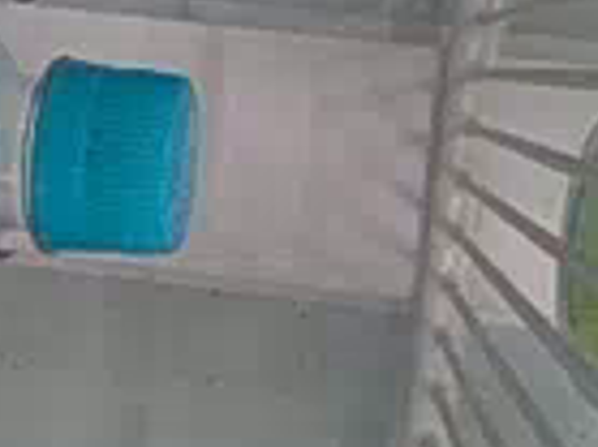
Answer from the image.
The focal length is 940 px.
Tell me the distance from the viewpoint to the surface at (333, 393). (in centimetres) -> Roughly 33.7 cm.
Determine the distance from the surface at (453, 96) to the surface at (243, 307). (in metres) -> They're about 0.104 m apart.
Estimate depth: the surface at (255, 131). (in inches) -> 12.2 in.
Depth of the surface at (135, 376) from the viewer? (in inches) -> Somewhere near 13.1 in.
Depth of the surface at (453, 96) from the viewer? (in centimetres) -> Estimated at 29.7 cm.
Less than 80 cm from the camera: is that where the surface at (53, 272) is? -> Yes.
